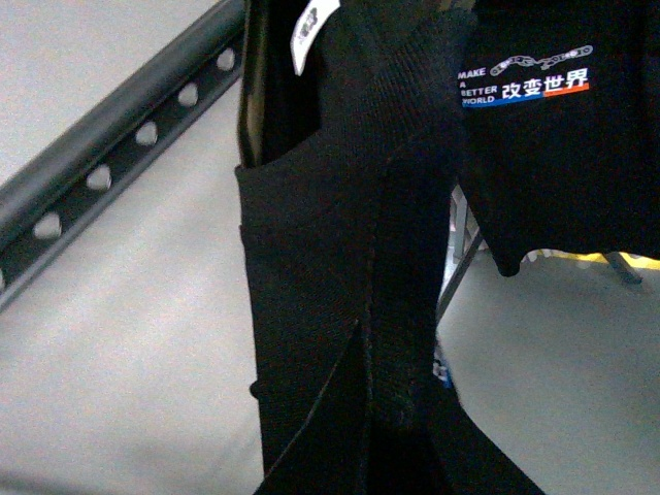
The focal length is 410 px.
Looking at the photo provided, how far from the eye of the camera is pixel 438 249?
0.071 metres

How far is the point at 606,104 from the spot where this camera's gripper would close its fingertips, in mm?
701

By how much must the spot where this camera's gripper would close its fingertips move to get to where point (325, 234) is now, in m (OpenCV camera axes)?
(-0.010, -0.027, 0.021)

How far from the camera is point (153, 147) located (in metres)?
0.356

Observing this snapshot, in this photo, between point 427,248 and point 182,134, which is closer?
point 427,248

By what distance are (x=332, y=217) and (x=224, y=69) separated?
0.331 m

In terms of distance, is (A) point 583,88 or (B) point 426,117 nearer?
(B) point 426,117

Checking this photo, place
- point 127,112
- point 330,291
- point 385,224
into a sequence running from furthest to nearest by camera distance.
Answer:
point 127,112 → point 330,291 → point 385,224

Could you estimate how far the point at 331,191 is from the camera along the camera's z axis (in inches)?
4.58

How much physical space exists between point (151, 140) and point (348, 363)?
13.43 inches

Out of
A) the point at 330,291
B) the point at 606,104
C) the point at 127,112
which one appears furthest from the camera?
the point at 606,104

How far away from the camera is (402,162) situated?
0.230 ft

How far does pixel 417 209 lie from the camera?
0.070 m

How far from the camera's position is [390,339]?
0.071 metres

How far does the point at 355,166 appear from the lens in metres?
0.099

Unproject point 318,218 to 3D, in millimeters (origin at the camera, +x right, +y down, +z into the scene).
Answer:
(-3, -11, 125)

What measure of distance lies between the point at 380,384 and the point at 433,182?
0.036 meters

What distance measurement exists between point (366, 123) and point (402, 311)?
41 mm

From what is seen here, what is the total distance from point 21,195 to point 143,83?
126 mm

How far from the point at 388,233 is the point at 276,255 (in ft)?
0.262

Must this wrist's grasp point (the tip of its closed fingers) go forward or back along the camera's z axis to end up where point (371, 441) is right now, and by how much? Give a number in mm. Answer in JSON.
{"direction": "back", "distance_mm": 30}

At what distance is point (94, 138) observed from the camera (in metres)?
0.308

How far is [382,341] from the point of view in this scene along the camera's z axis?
0.072m

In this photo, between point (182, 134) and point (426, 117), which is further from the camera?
point (182, 134)

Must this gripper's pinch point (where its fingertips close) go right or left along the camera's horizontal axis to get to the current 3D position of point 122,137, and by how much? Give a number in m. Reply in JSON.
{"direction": "left", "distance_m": 0.178}

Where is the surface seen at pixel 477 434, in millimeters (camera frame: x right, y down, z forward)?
(23, 29, 64)

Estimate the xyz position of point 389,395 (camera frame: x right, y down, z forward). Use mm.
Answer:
(10, 24, 71)
